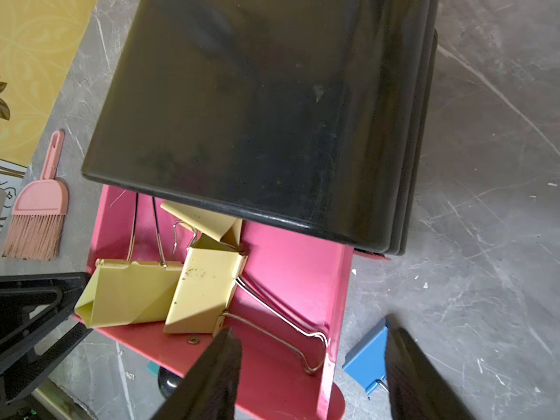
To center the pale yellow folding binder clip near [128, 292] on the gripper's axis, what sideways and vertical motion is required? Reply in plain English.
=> Go 10.5 centimeters to the left and 4.7 centimeters down.
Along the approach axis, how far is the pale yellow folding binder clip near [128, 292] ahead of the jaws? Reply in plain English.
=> Something like 6.2 centimeters.
